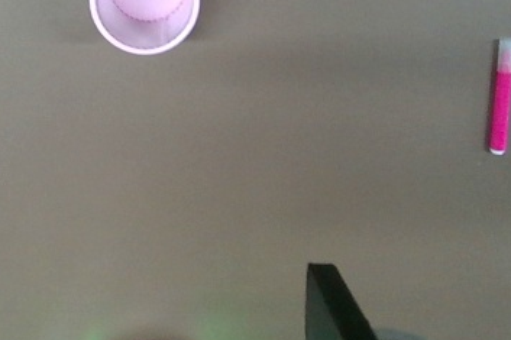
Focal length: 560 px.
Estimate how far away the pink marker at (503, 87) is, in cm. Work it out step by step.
Actual size ≈ 13.2 cm
Opposite edges: (497, 154), (508, 37)
Apparent size = √((508 - 497)² + (154 - 37)²) = 118 px
Depth = focal length · actual size / apparent size = 560 · 13.2 / 118 = 62.6 cm
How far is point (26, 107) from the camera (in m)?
0.599
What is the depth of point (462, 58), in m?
0.590
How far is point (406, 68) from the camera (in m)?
0.592
